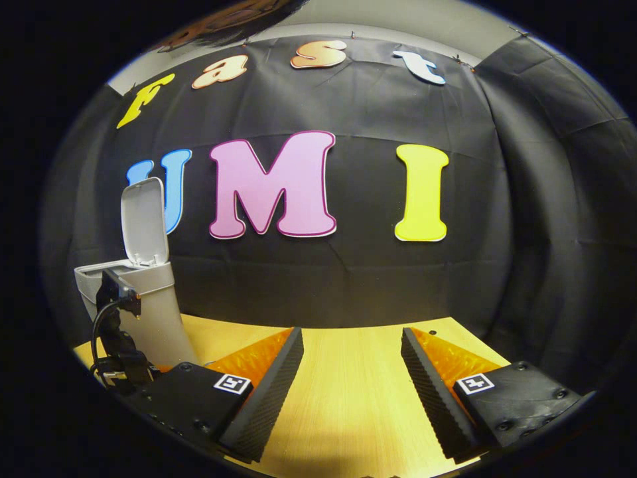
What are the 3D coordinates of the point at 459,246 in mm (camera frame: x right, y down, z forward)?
(403, 23, 511)

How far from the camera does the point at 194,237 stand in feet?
1.78

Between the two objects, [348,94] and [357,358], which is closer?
[357,358]

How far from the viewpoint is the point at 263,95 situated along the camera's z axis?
49.4 centimetres

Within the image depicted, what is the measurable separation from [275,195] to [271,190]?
1.7 centimetres

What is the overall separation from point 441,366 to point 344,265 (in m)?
0.46

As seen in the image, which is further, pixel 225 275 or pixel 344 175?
pixel 225 275

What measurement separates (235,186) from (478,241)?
2.345 feet

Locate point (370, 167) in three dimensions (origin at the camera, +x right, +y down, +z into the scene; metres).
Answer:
(0.125, -0.203, 0.488)

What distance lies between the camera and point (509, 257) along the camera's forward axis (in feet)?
1.65

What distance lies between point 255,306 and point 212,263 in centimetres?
19.2

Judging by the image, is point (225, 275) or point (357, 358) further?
point (225, 275)

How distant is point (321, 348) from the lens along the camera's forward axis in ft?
1.55

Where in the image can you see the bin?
(147, 299)

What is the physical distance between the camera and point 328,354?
1.463 ft

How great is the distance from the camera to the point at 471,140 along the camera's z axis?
0.48 metres

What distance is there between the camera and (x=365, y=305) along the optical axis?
21.89 inches

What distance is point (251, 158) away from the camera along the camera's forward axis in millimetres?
495
